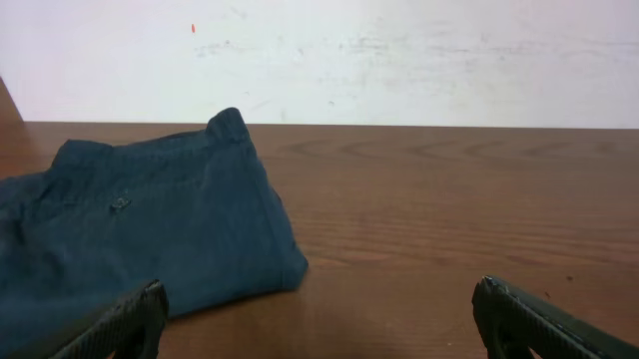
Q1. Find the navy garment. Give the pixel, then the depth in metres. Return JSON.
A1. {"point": [140, 229], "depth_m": 0.260}

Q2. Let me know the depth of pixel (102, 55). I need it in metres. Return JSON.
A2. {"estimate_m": 0.548}

